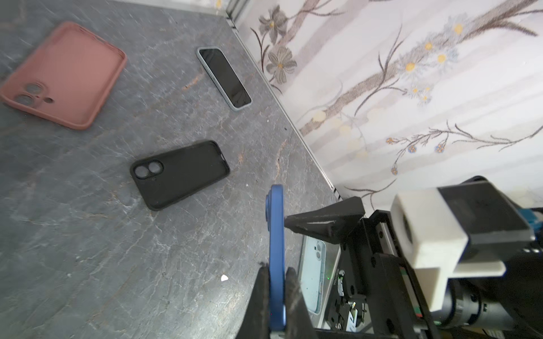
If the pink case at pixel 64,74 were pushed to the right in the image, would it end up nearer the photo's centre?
yes
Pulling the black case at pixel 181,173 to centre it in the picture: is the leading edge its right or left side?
right
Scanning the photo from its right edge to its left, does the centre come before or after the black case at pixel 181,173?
before
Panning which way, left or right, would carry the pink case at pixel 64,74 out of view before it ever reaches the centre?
right
